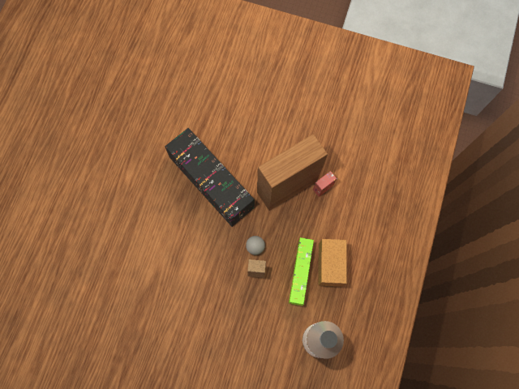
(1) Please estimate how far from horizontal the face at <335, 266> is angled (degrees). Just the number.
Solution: 0
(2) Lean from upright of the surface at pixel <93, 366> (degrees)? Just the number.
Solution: 90
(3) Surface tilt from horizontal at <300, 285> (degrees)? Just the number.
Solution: 0
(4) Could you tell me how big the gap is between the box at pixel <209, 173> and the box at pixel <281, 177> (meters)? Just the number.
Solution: 0.02
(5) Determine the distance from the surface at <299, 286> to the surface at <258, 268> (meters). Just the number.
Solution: 0.10
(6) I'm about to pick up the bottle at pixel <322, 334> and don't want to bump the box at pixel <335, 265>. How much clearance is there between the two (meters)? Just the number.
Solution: 0.08
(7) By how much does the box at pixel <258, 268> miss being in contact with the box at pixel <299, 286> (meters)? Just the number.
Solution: 0.06
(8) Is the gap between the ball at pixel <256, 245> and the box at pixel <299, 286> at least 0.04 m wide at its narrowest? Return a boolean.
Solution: true
